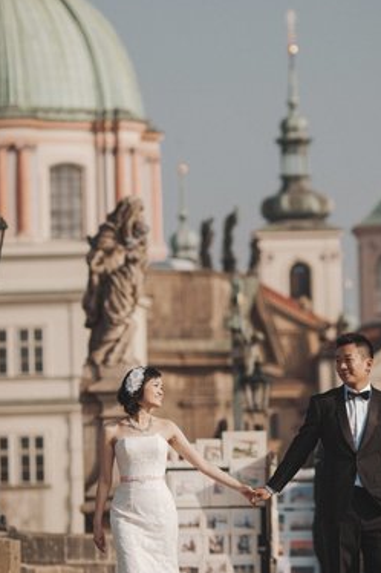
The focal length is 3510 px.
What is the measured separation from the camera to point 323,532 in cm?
1787

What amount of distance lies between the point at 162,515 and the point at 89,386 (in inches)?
623

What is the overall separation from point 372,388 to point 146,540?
165cm

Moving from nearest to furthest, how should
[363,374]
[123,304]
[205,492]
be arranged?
[363,374] → [205,492] → [123,304]

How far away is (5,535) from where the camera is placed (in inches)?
938

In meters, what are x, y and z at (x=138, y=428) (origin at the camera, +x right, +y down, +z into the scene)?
(-0.28, 0.76, 18.79)

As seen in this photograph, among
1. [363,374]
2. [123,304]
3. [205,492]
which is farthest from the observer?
[123,304]

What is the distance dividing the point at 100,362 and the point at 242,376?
18640 mm

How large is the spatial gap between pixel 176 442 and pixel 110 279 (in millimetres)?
15869

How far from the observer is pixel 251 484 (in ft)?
79.1

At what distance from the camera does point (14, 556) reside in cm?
2119

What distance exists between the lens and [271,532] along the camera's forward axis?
24593mm

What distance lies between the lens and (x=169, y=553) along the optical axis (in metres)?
18.8

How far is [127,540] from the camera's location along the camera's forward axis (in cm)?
1869

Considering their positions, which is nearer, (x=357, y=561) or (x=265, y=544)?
(x=357, y=561)

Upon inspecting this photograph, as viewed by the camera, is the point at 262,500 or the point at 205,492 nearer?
the point at 262,500

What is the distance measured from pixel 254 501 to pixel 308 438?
85cm

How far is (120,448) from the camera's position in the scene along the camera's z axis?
18.7 m

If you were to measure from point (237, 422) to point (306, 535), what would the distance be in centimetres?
3531

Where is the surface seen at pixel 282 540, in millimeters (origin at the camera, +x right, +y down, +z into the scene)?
(681, 1879, 26032)

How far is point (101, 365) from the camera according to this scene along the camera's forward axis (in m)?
34.8

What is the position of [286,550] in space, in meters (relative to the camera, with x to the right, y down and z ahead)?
(0.71, 1.96, 26.02)

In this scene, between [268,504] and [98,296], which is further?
[98,296]
